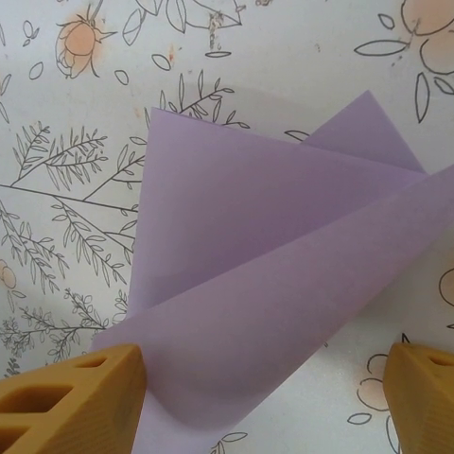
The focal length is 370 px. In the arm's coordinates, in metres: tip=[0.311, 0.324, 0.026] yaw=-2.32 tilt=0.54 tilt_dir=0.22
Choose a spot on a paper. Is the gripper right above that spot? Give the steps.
Paper: at (269, 240)
Spot straight below the gripper: (267, 362)
Error right in the image ≈ -0.003 m
Error up in the image ≈ 0.028 m
Image right, in the arm's axes = (cos(yaw), sin(yaw)) = (cos(-2.32), sin(-2.32)) = (-0.681, -0.732)
Image up, in the arm's axes = (-sin(yaw), cos(yaw)) = (0.732, -0.681)
Move = error right × image right + error up × image up = -0.003 × (-0.681, -0.732) + 0.028 × (0.732, -0.681) = (0.023, -0.017) m
Target = tip + move = (0.311, 0.324) + (0.023, -0.017) = (0.334, 0.307) m
Distance to move = √(0.023² + (-0.017)²) = 0.029 m
Lined up (within 0.02 m)? 0.029 ≥ 0.02, so no
